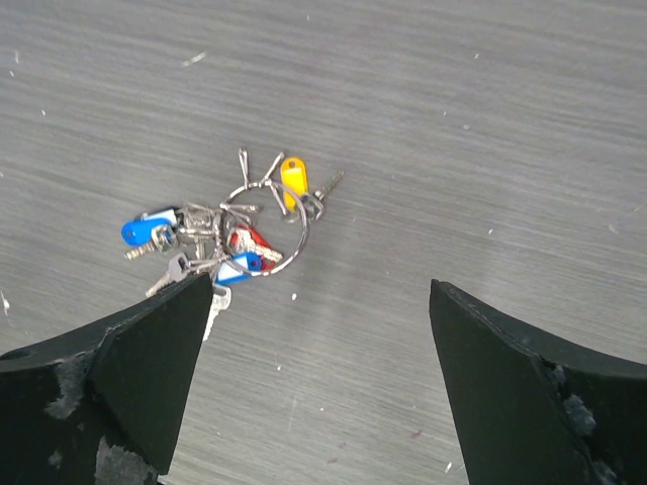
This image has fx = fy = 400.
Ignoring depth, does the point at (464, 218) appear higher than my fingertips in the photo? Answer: Yes.
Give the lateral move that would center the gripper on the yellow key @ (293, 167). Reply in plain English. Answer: 1.0 inches left.
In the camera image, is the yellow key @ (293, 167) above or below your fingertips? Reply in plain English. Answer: In the camera image, the yellow key @ (293, 167) is above the fingertips.
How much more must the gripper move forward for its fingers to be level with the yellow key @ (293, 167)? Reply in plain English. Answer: Estimated 7.5 inches.
